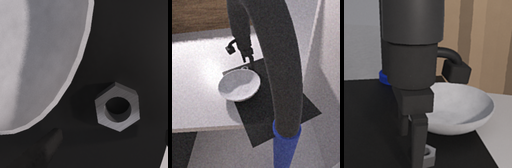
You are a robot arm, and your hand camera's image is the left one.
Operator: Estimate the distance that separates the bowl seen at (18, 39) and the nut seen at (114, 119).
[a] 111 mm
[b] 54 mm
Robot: [a] 111 mm
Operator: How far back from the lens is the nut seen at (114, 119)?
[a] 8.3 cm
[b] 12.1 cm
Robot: [b] 12.1 cm
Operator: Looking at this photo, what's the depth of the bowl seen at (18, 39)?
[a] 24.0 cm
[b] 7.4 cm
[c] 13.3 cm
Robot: [c] 13.3 cm
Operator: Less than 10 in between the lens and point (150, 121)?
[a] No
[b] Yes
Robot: [b] Yes
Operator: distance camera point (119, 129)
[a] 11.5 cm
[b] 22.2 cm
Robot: [a] 11.5 cm
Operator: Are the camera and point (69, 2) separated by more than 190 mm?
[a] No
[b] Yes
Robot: [a] No
